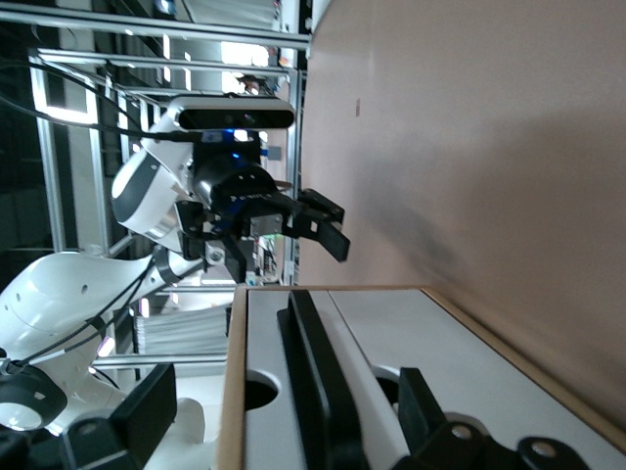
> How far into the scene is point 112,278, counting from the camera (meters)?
0.552 m
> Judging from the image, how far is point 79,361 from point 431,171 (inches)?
22.5 in
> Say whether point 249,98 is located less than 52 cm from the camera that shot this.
yes
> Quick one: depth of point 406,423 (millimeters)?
135 mm
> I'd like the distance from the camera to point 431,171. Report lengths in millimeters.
406 mm
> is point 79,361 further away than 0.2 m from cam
yes
